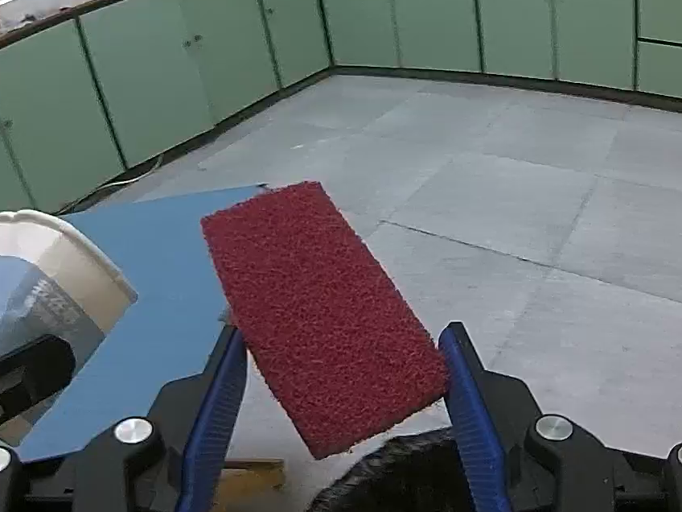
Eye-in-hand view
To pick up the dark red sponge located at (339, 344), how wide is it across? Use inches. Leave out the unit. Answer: 1.5
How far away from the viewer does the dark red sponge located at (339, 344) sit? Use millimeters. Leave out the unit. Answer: 110
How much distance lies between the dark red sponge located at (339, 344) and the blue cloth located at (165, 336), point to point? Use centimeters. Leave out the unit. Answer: 27.4
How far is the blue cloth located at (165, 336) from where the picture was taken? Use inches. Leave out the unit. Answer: 13.5
